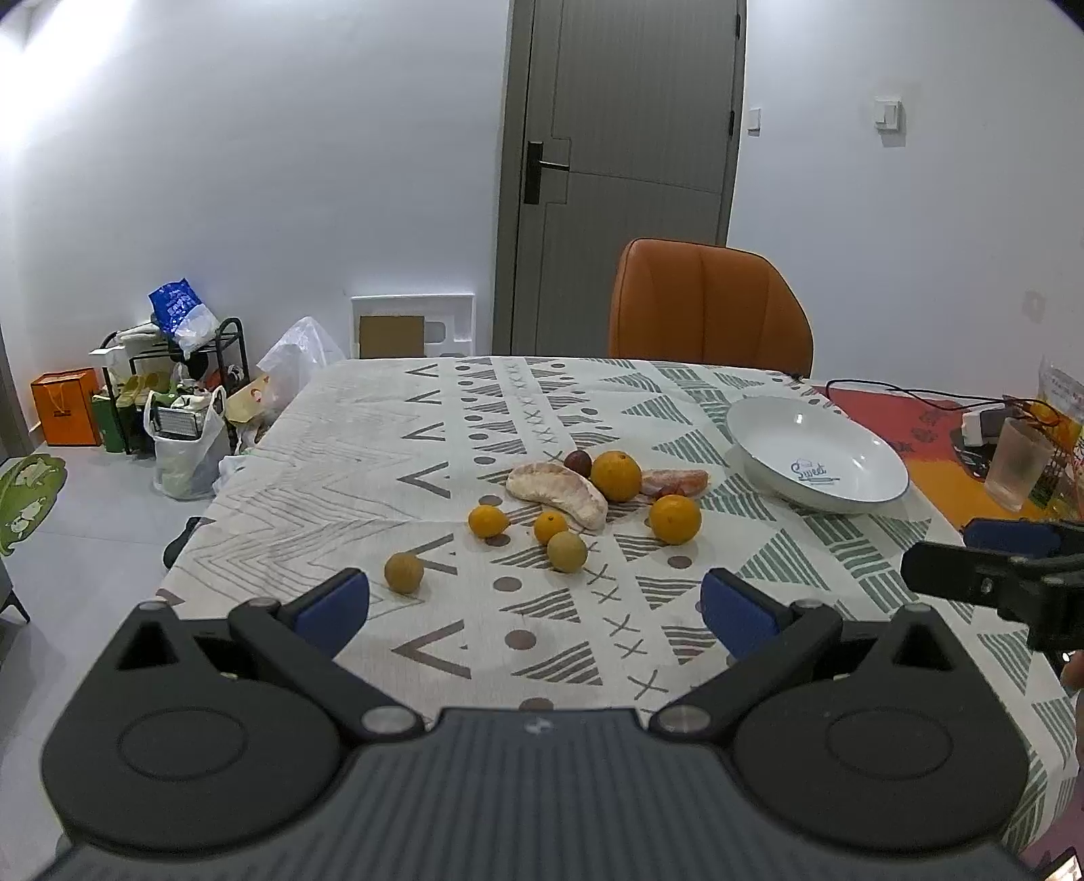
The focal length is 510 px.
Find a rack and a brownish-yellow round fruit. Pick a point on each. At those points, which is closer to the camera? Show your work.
Rack: at (231, 331), depth ≈ 165.9 cm
Brownish-yellow round fruit: at (675, 515), depth ≈ 35.5 cm
Depths: 35.5 < 165.9
Answer: brownish-yellow round fruit
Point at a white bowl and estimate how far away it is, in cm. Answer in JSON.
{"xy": [814, 457], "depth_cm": 49.3}
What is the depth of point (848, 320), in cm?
117.1
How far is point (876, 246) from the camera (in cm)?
101.4
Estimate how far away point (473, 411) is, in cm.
53.4
